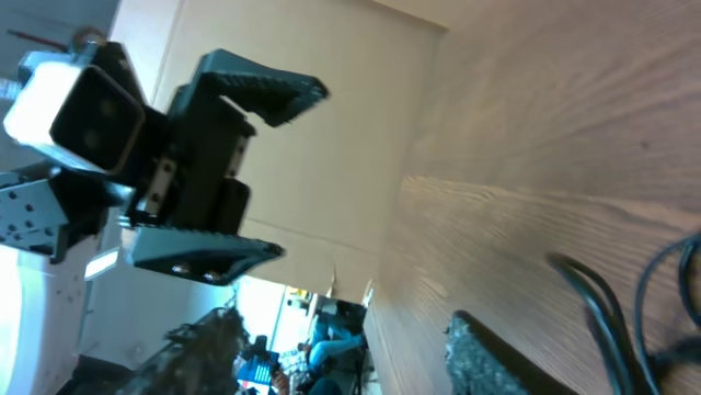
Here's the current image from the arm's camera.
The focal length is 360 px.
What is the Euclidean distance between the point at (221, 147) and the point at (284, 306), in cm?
388.2 cm
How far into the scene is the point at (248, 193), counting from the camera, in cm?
25.1 cm
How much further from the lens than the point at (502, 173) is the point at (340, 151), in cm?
49.5 cm
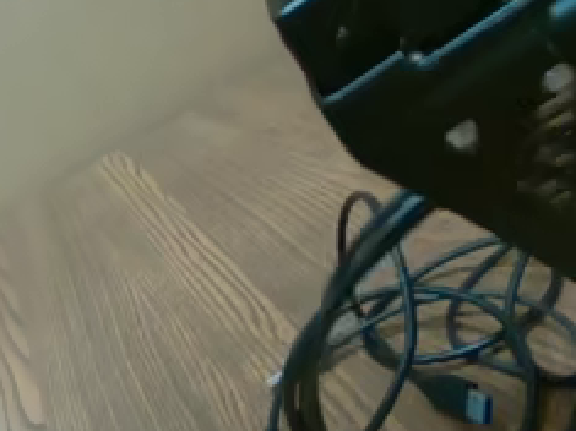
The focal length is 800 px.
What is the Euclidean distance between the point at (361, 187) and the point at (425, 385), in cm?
23.2 cm
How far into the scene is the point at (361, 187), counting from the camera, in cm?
59.8 cm
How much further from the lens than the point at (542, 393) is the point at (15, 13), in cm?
49.1 cm
